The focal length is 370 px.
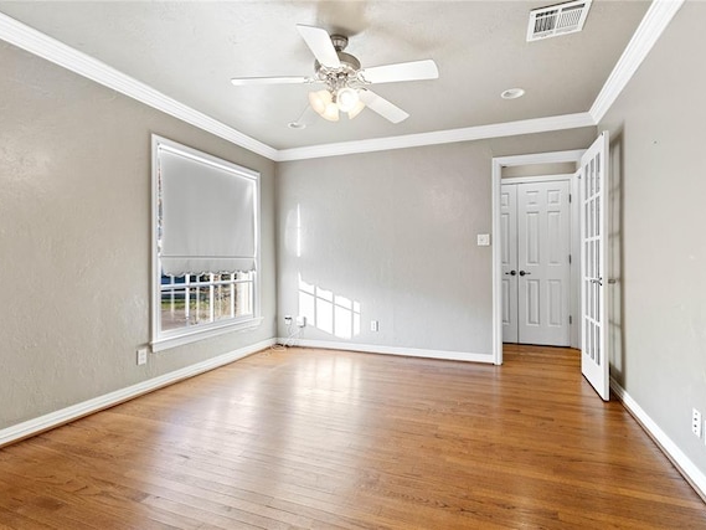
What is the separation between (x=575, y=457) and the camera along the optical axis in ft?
6.57

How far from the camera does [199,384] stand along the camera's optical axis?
11.1ft

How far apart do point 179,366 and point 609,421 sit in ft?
11.6

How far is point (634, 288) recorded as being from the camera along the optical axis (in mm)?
2503

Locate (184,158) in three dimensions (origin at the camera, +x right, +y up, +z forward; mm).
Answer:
(-1607, 1018, 3553)

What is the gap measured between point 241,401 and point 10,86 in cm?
255

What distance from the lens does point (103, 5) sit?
209 cm

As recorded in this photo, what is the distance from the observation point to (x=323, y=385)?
10.8 feet

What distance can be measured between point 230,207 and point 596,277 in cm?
367

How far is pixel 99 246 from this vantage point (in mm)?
2784

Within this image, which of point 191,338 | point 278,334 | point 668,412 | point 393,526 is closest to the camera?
point 393,526

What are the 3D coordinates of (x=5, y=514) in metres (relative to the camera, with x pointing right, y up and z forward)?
(-1.52, -1.09, 1.65)

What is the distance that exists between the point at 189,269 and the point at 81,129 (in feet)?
4.62

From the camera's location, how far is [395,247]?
4.31 meters

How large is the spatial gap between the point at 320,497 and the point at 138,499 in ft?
2.77

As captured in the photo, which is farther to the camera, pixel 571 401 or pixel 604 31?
pixel 571 401

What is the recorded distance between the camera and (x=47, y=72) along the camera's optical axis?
247cm

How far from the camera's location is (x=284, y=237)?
4.87 metres

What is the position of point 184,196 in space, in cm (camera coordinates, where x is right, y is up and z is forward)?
(-160, 65, 354)

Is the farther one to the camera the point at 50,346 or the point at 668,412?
the point at 50,346

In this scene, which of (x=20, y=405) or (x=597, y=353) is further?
(x=597, y=353)

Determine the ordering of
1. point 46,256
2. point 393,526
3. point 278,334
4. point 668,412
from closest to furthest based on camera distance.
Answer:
1. point 393,526
2. point 668,412
3. point 46,256
4. point 278,334

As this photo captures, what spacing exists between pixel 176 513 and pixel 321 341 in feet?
10.0
